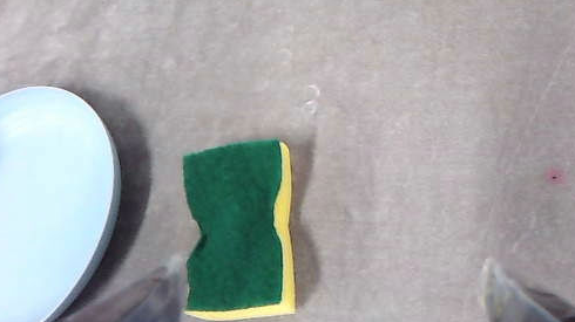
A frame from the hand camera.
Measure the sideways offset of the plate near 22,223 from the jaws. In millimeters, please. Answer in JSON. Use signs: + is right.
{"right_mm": -232}

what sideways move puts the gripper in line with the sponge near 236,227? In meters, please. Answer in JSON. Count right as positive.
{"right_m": -0.057}

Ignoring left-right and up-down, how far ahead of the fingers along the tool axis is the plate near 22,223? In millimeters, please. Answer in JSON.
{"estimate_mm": 240}

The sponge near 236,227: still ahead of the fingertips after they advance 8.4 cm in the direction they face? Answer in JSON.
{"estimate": true}

